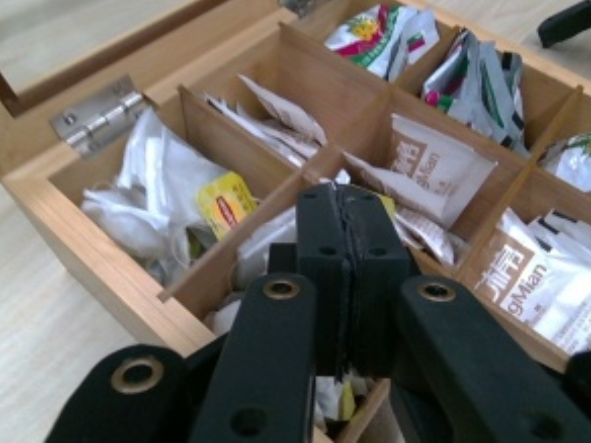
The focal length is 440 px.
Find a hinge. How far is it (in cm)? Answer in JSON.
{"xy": [90, 124], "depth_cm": 18.2}
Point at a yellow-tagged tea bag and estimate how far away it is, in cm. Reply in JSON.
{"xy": [223, 199], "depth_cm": 18.1}
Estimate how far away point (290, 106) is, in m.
0.210
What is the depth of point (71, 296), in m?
0.215
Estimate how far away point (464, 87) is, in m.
0.222
